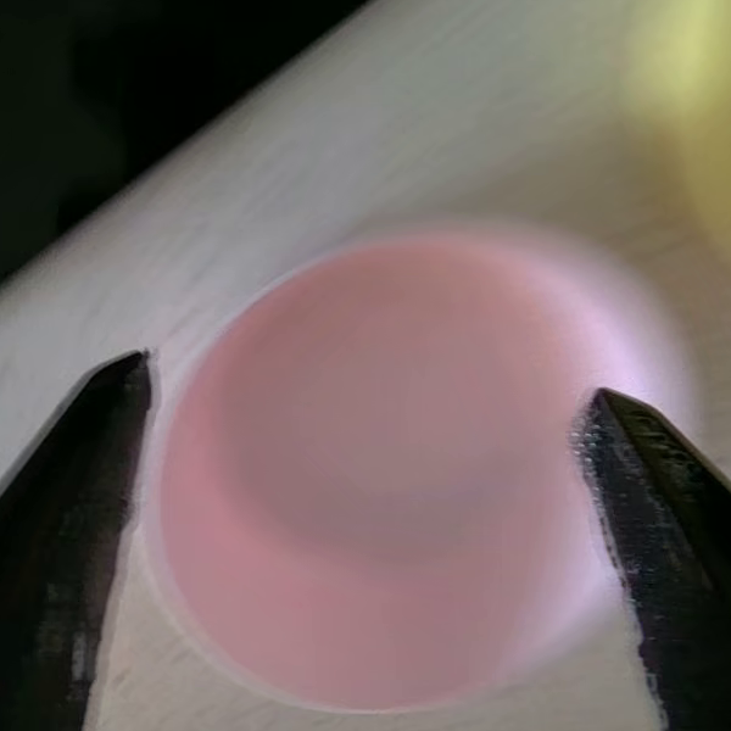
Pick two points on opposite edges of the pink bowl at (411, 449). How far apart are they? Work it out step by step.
Actual size ≈ 13.6 cm
Endpoints: (313, 704), (499, 226)
Size in pixels = √((499 − 313)² + (704 − 226)²) = 513 px
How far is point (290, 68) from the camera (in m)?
0.181
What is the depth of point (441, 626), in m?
0.226
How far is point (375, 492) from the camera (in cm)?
22.8
